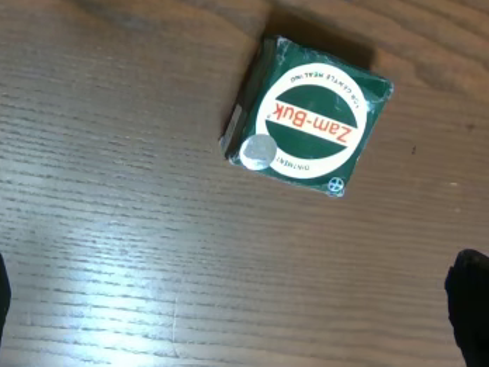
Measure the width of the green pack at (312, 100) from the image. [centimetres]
around 6.4 cm
